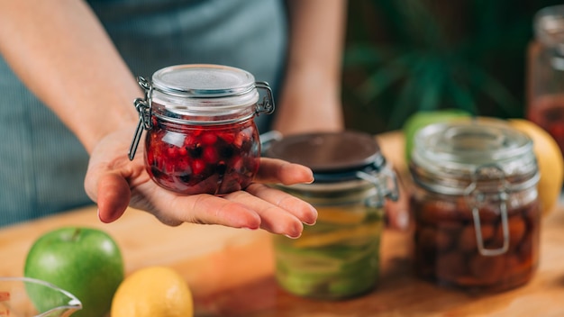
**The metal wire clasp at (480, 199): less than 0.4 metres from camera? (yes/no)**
no

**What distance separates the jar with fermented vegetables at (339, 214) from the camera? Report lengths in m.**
roughly 0.885 metres

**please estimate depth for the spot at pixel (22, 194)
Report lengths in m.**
roughly 1.085 metres

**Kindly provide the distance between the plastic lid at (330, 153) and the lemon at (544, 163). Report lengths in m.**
roughly 0.203 metres

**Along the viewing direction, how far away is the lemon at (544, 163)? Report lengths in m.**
roughly 0.989 metres

